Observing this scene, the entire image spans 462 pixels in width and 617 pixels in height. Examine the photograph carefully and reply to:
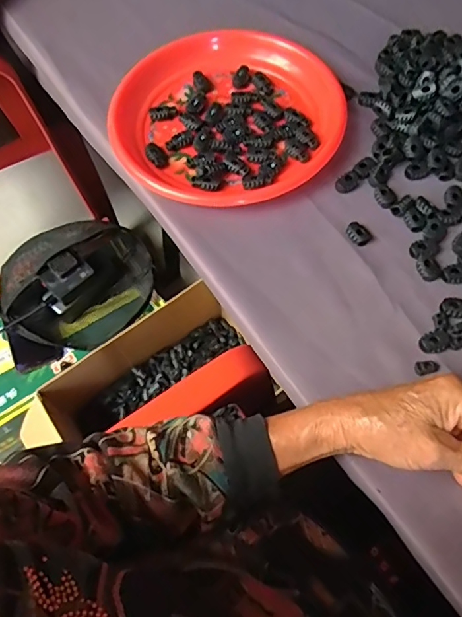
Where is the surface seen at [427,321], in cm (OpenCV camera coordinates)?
(16.0, 1.0, 39.8)

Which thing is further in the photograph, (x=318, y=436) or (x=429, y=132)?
(x=429, y=132)

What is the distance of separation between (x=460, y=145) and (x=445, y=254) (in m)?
0.122

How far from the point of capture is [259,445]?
0.326 meters

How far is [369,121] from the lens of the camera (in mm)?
488

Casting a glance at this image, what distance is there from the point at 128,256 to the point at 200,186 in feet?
1.746

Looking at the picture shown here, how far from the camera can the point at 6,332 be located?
895mm

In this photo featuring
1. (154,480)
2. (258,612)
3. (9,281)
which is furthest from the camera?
(9,281)

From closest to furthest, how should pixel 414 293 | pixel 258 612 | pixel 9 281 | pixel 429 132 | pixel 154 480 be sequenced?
1. pixel 258 612
2. pixel 154 480
3. pixel 414 293
4. pixel 429 132
5. pixel 9 281

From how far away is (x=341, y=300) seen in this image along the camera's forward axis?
16.02 inches

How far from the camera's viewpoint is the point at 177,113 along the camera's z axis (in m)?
0.505

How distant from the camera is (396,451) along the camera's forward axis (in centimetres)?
30.5

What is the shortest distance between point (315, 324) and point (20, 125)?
24.34 inches

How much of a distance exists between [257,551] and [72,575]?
0.488 ft

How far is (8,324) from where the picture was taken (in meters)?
0.861

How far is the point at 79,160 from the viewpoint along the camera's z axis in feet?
2.839

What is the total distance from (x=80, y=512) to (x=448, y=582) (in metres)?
0.246

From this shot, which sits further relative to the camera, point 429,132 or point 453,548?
point 429,132

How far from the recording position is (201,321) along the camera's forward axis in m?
0.961

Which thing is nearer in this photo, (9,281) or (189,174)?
(189,174)

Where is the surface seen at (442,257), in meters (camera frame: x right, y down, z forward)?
(0.182, -0.044, 0.421)

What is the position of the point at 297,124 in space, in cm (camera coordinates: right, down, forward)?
(6.6, -18.2, 48.5)

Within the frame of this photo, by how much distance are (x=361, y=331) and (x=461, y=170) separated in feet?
0.633
